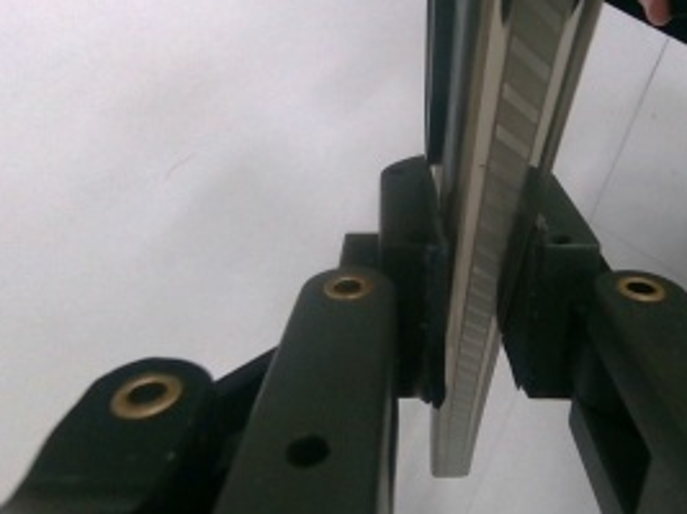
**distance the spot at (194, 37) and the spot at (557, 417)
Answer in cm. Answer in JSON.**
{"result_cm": 27.9}

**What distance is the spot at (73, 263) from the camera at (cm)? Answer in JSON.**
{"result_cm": 24.2}

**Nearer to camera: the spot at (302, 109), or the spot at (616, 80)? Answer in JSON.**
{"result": "spot at (302, 109)"}

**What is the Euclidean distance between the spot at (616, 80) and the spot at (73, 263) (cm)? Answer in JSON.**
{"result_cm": 36.3}

